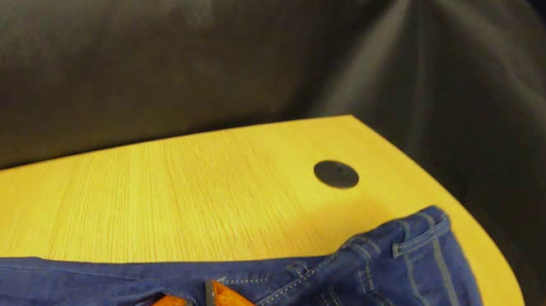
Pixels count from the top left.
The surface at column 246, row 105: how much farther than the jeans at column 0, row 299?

335 mm

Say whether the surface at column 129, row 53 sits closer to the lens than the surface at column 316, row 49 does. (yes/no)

Yes

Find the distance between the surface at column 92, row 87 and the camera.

272 mm

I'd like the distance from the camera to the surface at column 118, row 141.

337 mm

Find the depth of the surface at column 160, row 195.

259 mm

